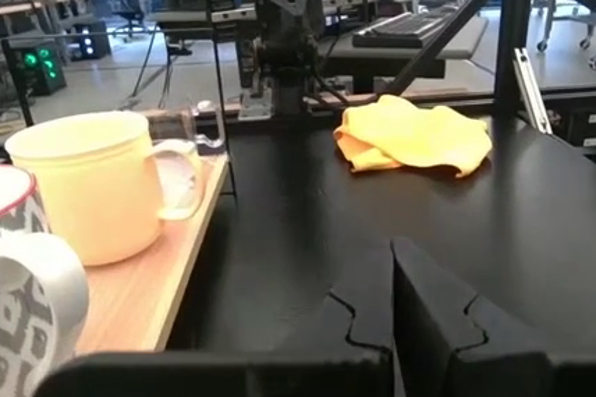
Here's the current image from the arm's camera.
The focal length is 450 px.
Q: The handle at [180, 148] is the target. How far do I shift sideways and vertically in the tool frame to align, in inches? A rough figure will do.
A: Move the gripper 5 inches to the left and 1 inch down.
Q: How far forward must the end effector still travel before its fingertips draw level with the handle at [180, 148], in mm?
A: About 191 millimetres.
